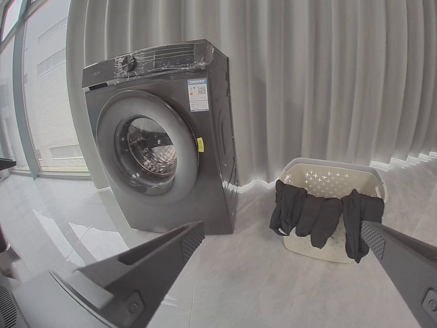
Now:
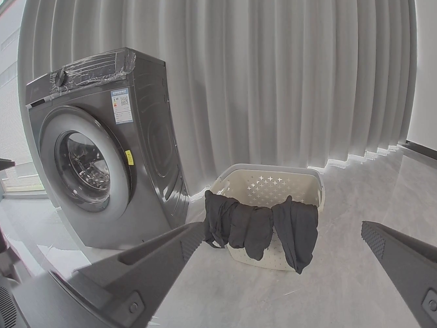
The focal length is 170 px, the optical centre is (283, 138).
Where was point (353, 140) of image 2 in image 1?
[397, 144]
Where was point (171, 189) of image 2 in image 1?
[229, 178]
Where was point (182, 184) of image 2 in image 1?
[235, 175]
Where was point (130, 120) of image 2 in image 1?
[206, 108]
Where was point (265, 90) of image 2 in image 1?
[320, 90]
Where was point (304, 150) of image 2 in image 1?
[351, 150]
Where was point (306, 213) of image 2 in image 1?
[374, 204]
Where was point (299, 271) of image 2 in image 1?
[358, 261]
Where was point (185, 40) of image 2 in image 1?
[246, 38]
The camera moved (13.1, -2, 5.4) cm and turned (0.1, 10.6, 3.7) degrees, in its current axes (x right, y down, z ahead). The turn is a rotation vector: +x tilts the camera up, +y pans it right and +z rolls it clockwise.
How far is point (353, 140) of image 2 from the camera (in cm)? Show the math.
In image 1: (397, 144)
Lens distortion: too large to triangulate
Estimated depth ≈ 145.2 cm
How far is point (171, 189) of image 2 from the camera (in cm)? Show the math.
In image 1: (229, 178)
Lens distortion: too large to triangulate
Estimated depth ≈ 69.4 cm
